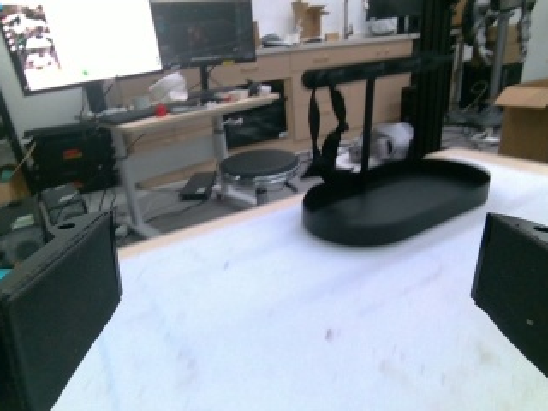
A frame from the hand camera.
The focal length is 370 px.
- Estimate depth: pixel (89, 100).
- about 164 cm
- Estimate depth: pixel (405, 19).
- about 351 cm
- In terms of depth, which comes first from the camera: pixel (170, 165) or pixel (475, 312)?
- pixel (475, 312)
